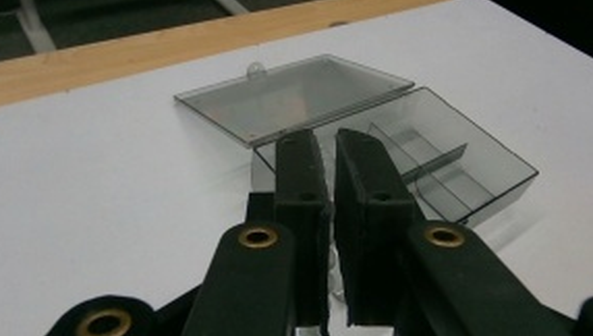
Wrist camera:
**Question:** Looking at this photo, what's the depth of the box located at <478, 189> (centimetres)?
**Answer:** 38.6 centimetres

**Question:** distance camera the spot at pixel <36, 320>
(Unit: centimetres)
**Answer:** 25.7 centimetres

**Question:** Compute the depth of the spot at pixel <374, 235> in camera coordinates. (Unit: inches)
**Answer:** 3.3 inches

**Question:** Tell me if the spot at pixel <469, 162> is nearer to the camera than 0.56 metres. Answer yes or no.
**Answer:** yes

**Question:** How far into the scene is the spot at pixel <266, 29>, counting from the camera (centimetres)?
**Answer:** 57.0 centimetres

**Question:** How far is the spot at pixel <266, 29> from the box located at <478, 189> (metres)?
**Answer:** 0.328 metres

